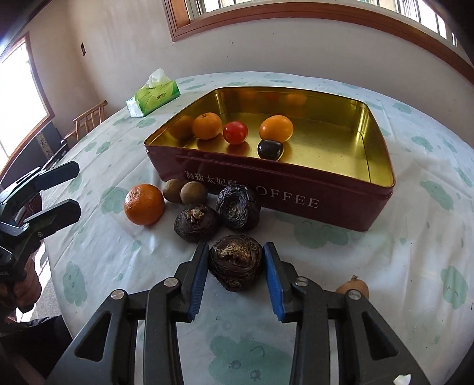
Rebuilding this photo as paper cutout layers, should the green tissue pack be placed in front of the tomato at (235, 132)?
no

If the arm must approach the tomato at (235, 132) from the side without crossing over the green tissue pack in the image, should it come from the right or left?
right

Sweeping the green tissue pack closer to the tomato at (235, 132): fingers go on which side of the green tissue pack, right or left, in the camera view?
left

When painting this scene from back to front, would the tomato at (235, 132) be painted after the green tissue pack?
yes

